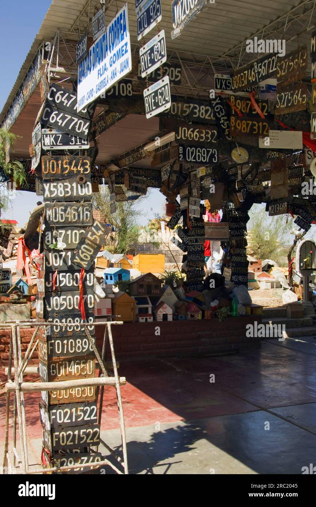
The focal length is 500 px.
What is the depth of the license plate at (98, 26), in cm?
593.0
